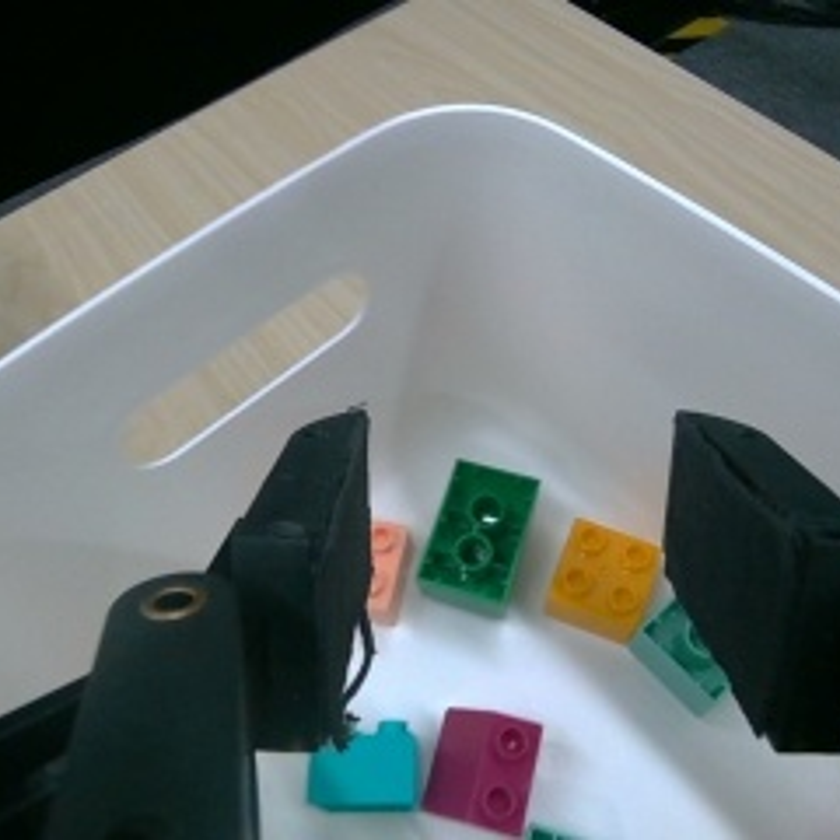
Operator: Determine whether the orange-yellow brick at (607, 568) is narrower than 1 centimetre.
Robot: No.
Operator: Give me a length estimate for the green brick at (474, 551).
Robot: ~4.8 centimetres.
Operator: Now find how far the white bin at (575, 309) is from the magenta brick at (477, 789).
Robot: ~14.2 centimetres.
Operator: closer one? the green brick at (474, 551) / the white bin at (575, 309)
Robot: The white bin.
